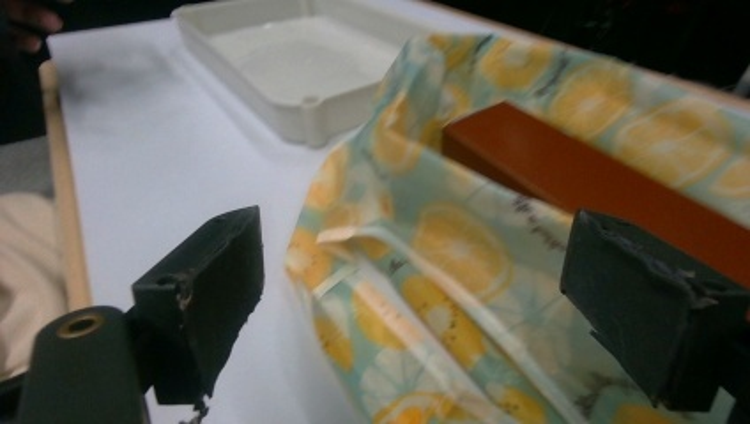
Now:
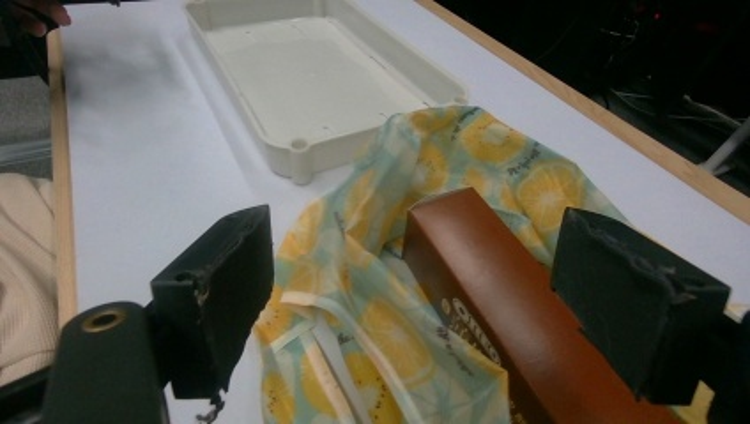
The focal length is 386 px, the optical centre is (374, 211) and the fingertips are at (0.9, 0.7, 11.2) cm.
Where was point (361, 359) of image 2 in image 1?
[422, 281]
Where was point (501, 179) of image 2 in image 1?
[529, 105]
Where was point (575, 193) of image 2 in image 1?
[619, 88]
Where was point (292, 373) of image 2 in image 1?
[343, 314]
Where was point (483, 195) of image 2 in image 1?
[518, 108]
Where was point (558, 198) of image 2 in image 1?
[599, 101]
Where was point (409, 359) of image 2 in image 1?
[478, 272]
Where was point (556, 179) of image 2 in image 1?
[593, 83]
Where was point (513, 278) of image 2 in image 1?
[578, 166]
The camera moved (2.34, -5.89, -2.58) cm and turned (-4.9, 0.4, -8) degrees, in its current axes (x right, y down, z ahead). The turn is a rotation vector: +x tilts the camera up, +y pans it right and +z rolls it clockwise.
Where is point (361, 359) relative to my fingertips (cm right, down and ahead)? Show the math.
Same point in image 1: (422, 281)
Lens distortion: small
Without the rotation = (422, 281) rotated by (4.9, -0.4, 8) degrees = (411, 253)
Shift in y = 253 - 359 = -106 px
Pixels from centre = 253 - 211 = 42 px
Depth = (focal length × move down - pixels from centre × move ahead) / shift = (386 × (-5.89) - 42 × (-2.58)) / (-106) = (-2273.54 - (-108.36)) / (-106) = -2165.18 / (-106) = 20.4 cm
Right of the camera = (x - centre x) × depth / focal length = (361 - 374) × 20.4 / 386 = -0.7 cm
Down from the camera = (y - centre y) × depth / focal length = (359 - 211) × 20.4 / 386 = 7.8 cm
Offset = (right, down, depth) - fingertips = (-0.7, 7.8, 20.4) - (0.9, 0.7, 11.2) = (-1.6, 7.1, 9.2) cm
Between the fingers? no
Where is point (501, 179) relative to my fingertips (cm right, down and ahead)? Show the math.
Same point in image 1: (529, 105)
Lens distortion: small
Without the rotation = (529, 105) rotated by (4.9, -0.4, 8) degrees = (546, 92)
Shift in y = 92 - 179 = -87 px
Pixels from centre = 92 - 211 = -119 px
Depth = (focal length × move down - pixels from centre × move ahead) / shift = (386 × (-5.89) - (-119) × (-2.58)) / (-87) = (-2273.54 - 307.02) / (-87) = -2580.56 / (-87) = 29.7 cm
Right of the camera = (x - centre x) × depth / focal length = (501 - 374) × 29.7 / 386 = 9.8 cm
Down from the camera = (y - centre y) × depth / focal length = (179 - 211) × 29.7 / 386 = -2.5 cm
Offset = (right, down, depth) - fingertips = (9.8, -2.5, 29.7) - (0.9, 0.7, 11.2) = (8.9, -3.2, 18.5) cm
Between the fingers? no
